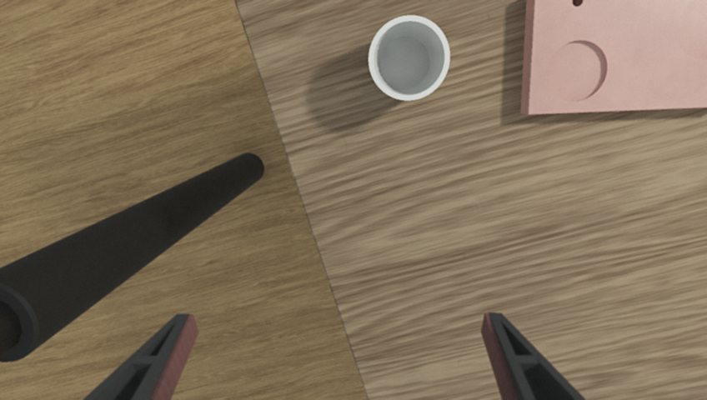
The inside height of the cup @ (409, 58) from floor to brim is 5 centimeters.
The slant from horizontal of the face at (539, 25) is 0 deg.
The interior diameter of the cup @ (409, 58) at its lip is 5 centimeters.
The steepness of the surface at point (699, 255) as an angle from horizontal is 0 deg.
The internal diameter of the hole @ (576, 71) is 5 centimeters.
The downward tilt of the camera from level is 75 deg.
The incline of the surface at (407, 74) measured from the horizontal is 0 deg.
